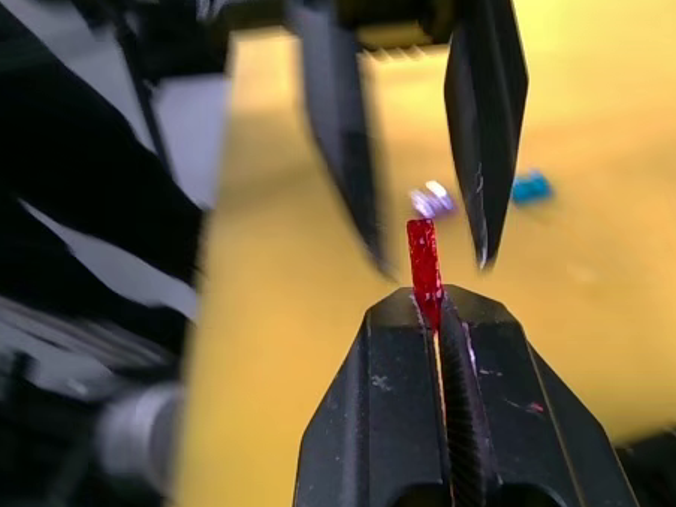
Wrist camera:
From where the camera stands, is the spot at (368, 175) or the spot at (426, 358) closer? -> spot at (426, 358)
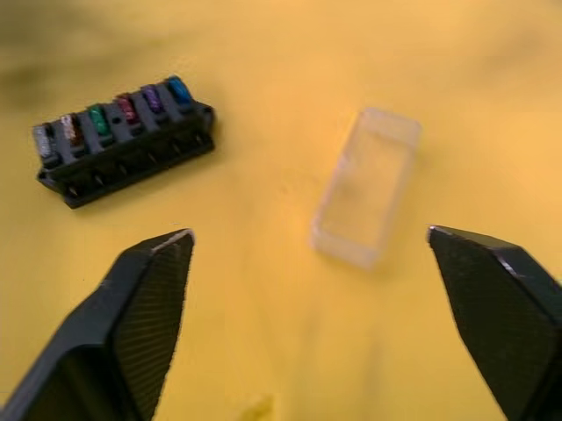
From where the camera stands, is the spot at (157, 166) or the spot at (493, 339) closer? -> spot at (493, 339)
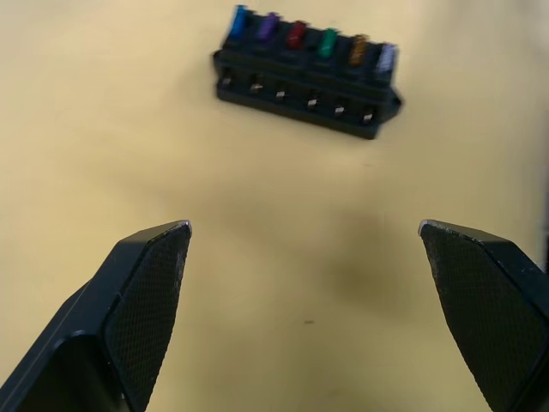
From where the camera stands, is the spot at (141, 293) or the spot at (375, 81) closer? -> spot at (141, 293)
